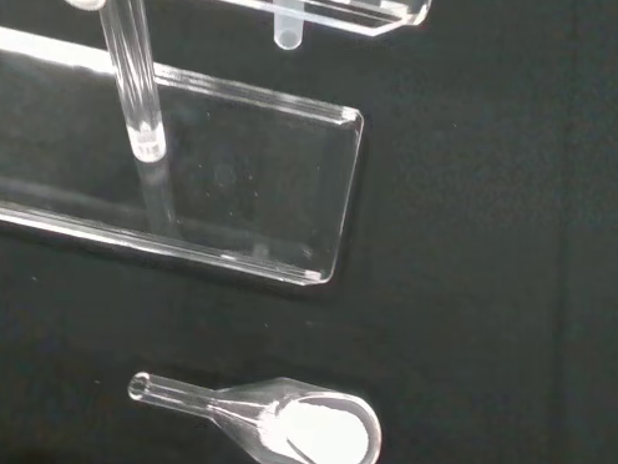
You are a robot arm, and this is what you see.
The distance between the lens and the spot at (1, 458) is 314mm.
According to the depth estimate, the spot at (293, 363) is 341mm from the camera.
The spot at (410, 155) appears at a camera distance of 387mm.
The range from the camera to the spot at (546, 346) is 356mm.
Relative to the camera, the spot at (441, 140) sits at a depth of 393mm.
